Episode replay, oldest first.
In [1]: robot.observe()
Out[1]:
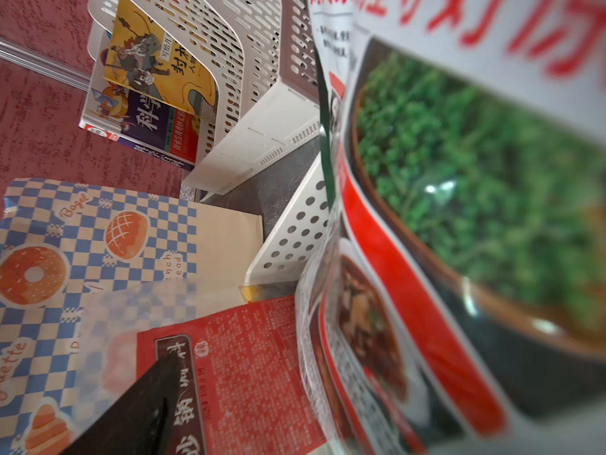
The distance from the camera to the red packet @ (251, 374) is 168 mm.
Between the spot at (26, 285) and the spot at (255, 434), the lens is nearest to the spot at (255, 434).
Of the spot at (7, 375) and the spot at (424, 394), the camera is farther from the spot at (7, 375).
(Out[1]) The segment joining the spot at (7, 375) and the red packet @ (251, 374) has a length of 171 mm.
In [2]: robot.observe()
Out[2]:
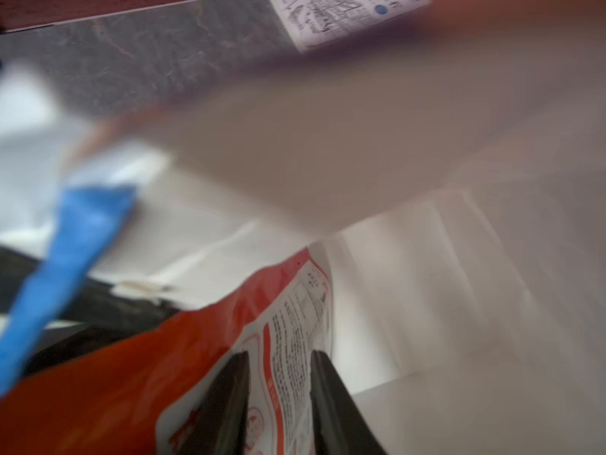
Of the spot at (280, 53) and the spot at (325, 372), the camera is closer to the spot at (325, 372).
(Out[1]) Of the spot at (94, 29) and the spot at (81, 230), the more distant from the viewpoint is the spot at (94, 29).
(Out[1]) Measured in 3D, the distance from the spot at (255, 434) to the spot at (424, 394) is 123 mm.
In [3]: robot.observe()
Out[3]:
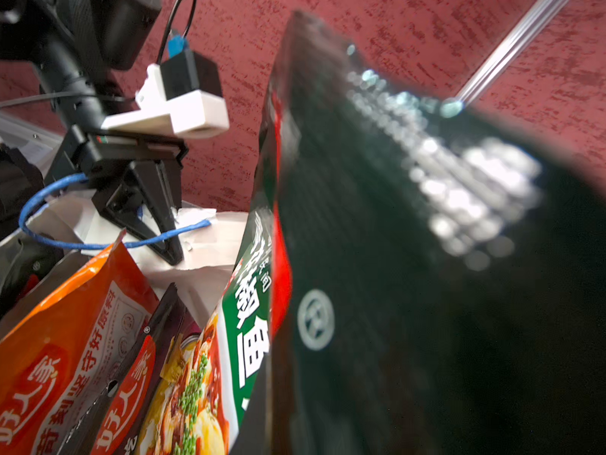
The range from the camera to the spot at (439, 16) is 558 mm.
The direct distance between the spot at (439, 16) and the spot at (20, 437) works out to 803 mm.
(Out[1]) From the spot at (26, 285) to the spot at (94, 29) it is 452 mm.
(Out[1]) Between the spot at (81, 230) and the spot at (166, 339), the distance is 137 mm.
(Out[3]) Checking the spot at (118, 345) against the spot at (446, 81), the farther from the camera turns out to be the spot at (446, 81).
